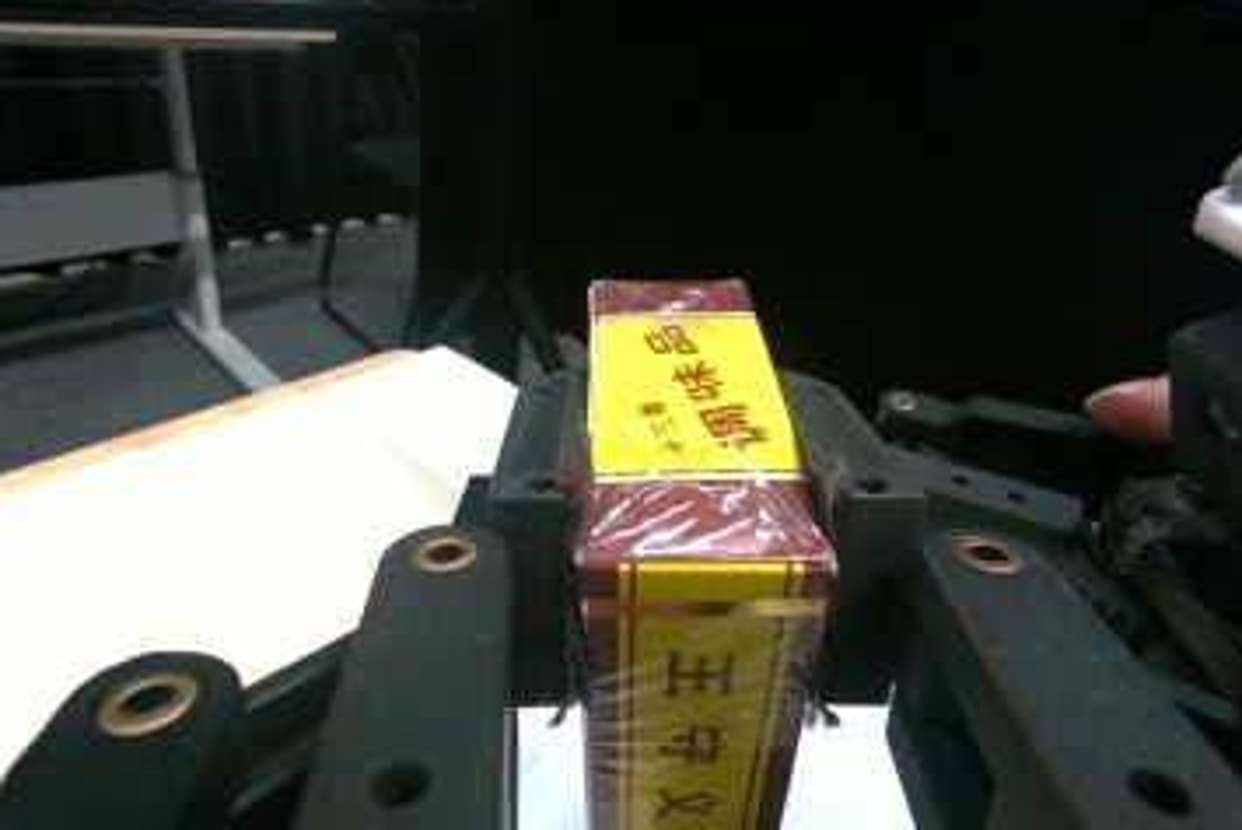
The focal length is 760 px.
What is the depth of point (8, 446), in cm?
140.9
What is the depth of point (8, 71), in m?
1.539
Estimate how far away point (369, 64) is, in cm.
156.8
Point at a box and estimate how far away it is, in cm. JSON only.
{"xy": [701, 544], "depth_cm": 7.3}
